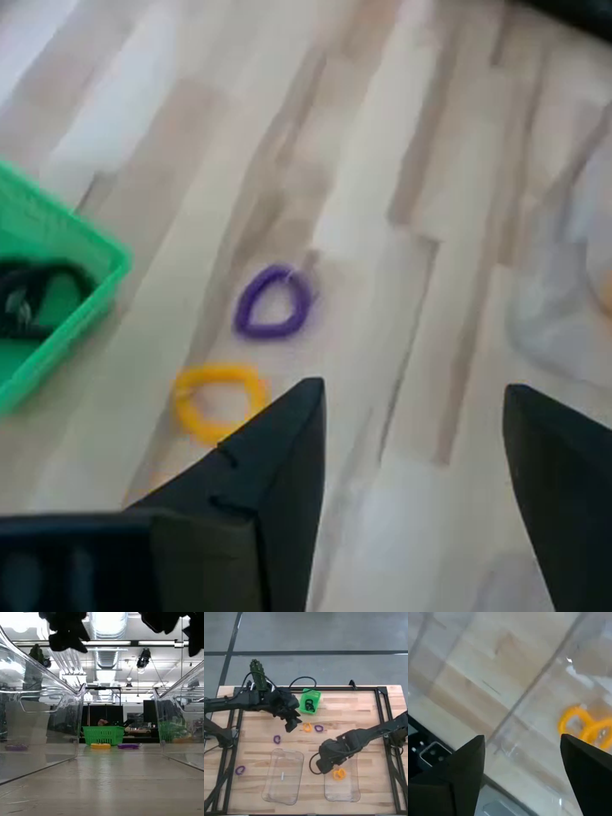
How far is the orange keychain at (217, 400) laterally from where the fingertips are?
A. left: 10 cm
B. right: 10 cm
A.
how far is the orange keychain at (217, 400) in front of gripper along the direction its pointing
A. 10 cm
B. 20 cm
B.
